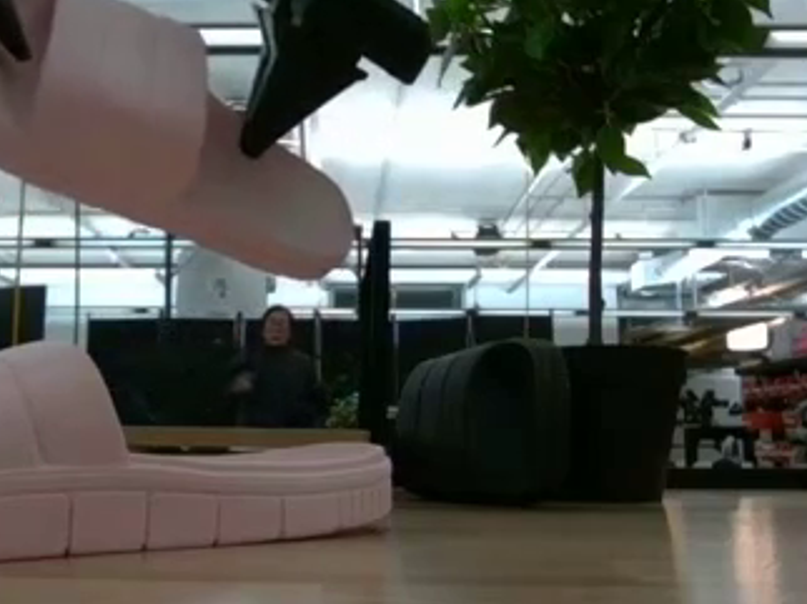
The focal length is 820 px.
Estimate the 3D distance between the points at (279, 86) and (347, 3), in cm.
9.3
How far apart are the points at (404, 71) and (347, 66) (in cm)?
5.8
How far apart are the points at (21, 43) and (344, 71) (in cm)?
16.6
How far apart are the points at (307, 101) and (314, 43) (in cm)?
3.8
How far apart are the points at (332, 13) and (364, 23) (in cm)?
1.5
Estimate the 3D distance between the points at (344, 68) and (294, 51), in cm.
2.8
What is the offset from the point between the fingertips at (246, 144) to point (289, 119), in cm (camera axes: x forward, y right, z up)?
-1.3, 2.5, 1.0
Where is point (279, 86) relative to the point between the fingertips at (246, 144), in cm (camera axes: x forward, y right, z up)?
-2.5, 2.0, 2.4
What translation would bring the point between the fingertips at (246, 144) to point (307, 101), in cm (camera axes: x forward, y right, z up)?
-2.0, 3.4, 1.8
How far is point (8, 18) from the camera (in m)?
0.337
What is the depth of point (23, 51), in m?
0.346
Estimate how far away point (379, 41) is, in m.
0.362
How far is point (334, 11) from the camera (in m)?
0.352
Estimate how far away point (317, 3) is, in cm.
35.0
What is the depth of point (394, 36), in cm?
36.2
